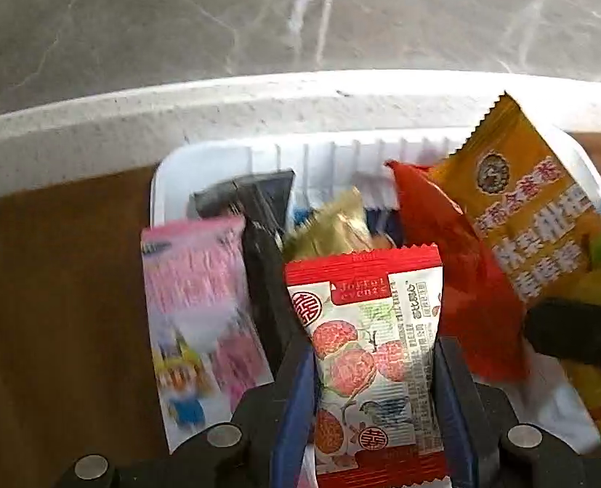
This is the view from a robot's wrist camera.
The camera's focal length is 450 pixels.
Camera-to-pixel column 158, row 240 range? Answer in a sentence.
Pixel column 158, row 240 has a depth from the camera of 211 millimeters.
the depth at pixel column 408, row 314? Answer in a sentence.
The distance from the camera to pixel column 408, row 314 is 111 millimeters.
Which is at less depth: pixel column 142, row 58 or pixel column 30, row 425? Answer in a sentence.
Of pixel column 142, row 58 and pixel column 30, row 425, the lower depth value goes to pixel column 30, row 425.
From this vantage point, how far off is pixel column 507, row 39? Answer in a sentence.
Pixel column 507, row 39 lies at roughly 256 millimeters from the camera.
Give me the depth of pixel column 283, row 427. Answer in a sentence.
Pixel column 283, row 427 lies at roughly 82 millimeters from the camera.
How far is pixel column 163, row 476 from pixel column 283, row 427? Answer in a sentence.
The segment joining pixel column 163, row 476 and pixel column 283, row 427 has a length of 26 millimeters.
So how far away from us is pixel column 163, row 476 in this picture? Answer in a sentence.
Looking through the camera, pixel column 163, row 476 is about 76 millimeters away.
